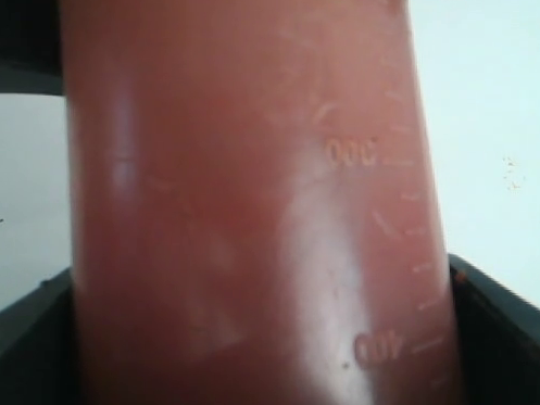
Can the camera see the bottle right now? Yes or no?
yes
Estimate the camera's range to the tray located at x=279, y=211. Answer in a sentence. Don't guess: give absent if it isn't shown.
absent
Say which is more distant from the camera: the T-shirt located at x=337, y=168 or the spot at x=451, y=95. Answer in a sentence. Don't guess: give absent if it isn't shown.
absent
